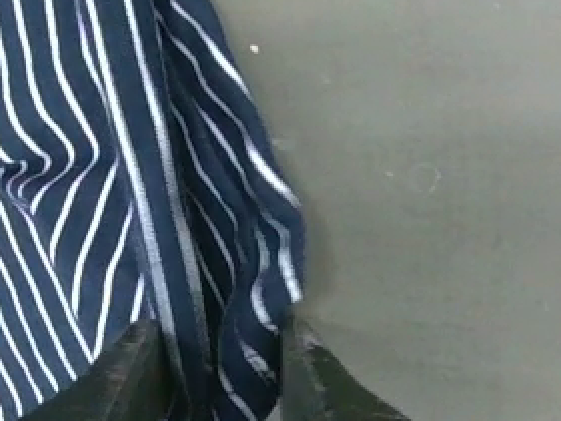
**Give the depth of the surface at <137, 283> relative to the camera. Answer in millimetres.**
149 millimetres

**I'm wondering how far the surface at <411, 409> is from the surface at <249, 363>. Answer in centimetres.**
3 centimetres

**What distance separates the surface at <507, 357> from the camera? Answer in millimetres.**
137 millimetres

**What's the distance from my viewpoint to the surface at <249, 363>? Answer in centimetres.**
14 centimetres

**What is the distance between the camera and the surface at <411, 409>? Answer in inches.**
6 inches

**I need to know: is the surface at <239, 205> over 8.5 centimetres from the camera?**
yes

